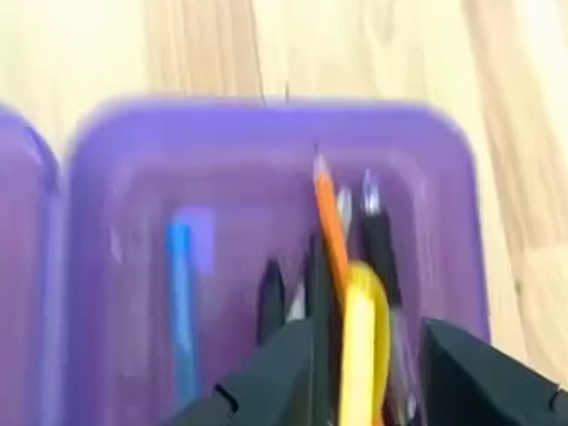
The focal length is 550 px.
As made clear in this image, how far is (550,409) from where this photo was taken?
6.5 centimetres

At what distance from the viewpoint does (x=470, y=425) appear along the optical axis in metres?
0.07

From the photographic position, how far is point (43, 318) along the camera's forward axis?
0.21 metres

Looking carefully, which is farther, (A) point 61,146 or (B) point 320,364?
(A) point 61,146

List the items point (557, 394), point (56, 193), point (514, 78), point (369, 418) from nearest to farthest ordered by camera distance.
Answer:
1. point (557, 394)
2. point (369, 418)
3. point (56, 193)
4. point (514, 78)

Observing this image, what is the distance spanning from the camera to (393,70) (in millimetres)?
248

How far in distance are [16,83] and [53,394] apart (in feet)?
0.42

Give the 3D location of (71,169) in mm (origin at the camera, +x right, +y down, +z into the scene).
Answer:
(-85, -17, 224)

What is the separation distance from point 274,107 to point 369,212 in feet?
0.19

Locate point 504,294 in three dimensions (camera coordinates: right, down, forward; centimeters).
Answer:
(9.4, 3.5, 22.7)

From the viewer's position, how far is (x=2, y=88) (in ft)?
0.75

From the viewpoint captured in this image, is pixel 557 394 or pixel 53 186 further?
pixel 53 186

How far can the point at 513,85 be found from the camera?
252mm

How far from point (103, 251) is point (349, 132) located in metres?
0.11

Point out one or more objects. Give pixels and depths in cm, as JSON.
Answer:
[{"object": "supply box", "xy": [259, 124], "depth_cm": 23.1}]

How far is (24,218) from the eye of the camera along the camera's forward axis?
21.7 cm

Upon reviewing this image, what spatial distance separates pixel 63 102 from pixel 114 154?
1.22 inches

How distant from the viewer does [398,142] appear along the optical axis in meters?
0.23
